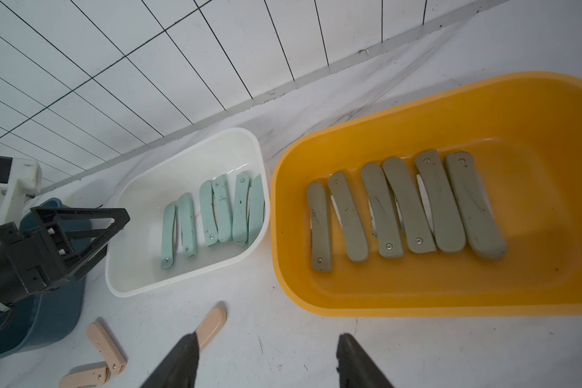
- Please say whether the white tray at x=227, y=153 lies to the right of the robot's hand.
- No
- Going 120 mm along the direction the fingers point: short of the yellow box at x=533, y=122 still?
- Yes
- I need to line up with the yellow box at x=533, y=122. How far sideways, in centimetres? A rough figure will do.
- Right 23 cm
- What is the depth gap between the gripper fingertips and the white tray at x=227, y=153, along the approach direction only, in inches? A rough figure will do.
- 11 in
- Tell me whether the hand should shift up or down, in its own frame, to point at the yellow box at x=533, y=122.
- Up
